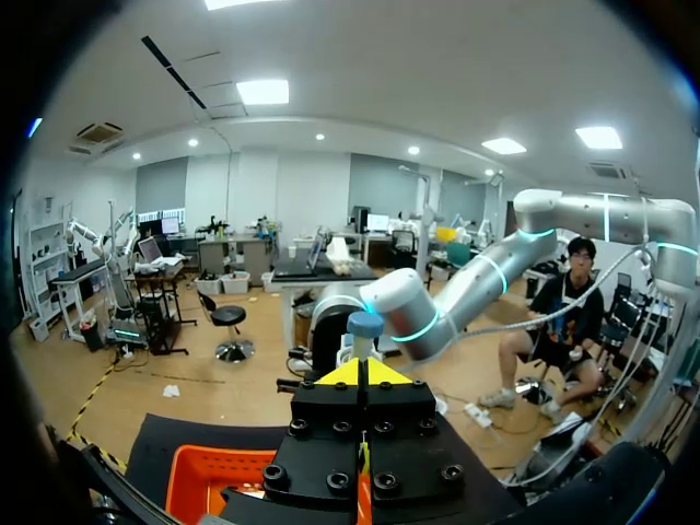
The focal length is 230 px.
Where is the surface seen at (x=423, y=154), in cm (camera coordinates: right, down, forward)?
(130.6, -246.6, 426.5)

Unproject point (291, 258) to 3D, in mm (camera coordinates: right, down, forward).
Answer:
(-586, -123, 1901)

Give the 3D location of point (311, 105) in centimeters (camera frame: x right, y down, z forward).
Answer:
(-66.0, -222.4, 244.2)

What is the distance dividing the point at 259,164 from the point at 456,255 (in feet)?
13.05

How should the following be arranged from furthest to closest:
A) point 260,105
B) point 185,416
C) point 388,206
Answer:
point 388,206, point 260,105, point 185,416

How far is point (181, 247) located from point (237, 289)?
2.31m

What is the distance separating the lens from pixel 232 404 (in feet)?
3.87

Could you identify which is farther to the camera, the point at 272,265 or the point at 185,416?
the point at 272,265

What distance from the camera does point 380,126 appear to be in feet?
10.13

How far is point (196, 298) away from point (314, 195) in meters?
3.05

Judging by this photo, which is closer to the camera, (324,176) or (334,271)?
(334,271)

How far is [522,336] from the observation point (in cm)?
121.7

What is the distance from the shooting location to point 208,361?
1542mm

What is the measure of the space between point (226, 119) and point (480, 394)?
4318 millimetres

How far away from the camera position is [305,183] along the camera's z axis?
4440mm

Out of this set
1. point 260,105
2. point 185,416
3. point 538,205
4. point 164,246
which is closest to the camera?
point 538,205

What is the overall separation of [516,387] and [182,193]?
6274 mm

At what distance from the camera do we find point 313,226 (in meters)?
4.73

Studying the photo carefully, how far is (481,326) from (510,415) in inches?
59.97

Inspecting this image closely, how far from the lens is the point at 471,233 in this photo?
4.77 metres

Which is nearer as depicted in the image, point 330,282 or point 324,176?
point 330,282

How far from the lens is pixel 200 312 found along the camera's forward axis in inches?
91.65

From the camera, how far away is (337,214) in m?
4.85
